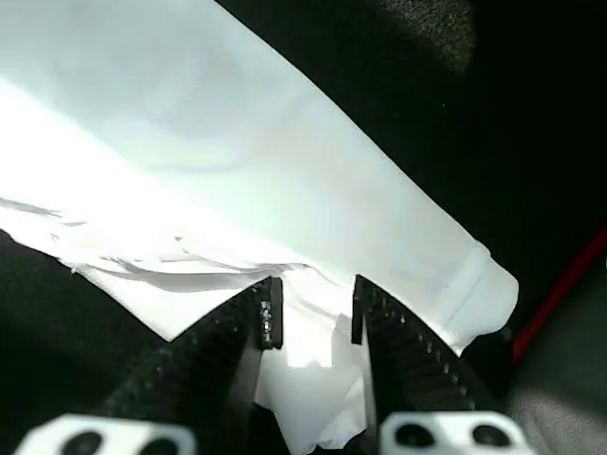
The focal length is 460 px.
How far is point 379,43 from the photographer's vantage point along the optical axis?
0.188 m

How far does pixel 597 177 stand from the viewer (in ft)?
0.675

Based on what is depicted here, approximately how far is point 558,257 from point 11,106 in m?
0.246

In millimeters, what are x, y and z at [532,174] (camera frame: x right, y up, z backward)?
(101, 23, -204)

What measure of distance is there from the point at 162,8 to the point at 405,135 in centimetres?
11.2

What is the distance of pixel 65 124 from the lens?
0.187m

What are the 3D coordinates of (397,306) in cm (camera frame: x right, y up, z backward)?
(2.5, -2.1, -12.4)

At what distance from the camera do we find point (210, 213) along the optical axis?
18.7 cm

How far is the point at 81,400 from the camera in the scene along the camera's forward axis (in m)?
0.220

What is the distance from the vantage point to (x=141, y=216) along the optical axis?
185 millimetres

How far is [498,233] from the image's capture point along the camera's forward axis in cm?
21.0

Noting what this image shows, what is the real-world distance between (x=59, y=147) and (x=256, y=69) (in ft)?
0.284

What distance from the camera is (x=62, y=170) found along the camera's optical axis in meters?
0.186

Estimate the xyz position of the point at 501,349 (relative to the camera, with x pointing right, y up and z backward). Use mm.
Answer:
(94, -58, -223)

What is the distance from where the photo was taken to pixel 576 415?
0.185 meters

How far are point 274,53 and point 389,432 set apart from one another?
0.154 metres

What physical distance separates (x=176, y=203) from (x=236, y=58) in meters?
0.064

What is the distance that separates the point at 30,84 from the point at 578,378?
25.3 centimetres
